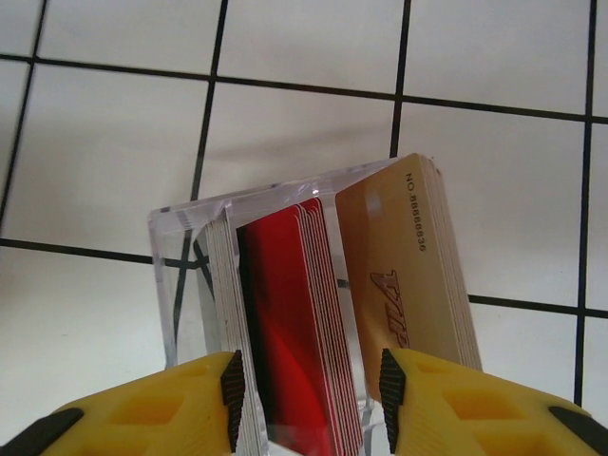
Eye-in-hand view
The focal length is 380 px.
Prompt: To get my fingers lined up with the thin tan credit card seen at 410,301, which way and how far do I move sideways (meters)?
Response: right: 0.033 metres

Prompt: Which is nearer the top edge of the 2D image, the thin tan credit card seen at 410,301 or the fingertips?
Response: the thin tan credit card seen at 410,301

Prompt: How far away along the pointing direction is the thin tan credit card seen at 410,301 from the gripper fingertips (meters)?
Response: about 0.033 metres

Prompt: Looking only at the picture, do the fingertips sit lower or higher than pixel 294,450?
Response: higher

